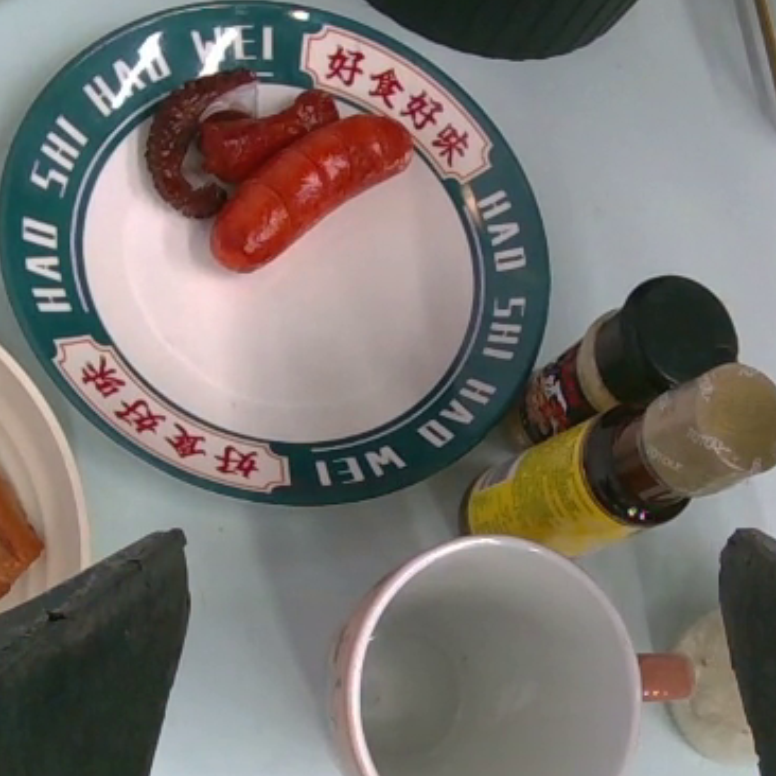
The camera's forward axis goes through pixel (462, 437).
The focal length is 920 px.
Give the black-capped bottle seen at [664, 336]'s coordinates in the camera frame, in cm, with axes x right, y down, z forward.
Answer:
(6.1, -3.1, 27.6)
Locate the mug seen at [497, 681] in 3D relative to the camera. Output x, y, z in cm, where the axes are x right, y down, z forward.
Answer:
(1.1, 8.0, 29.8)
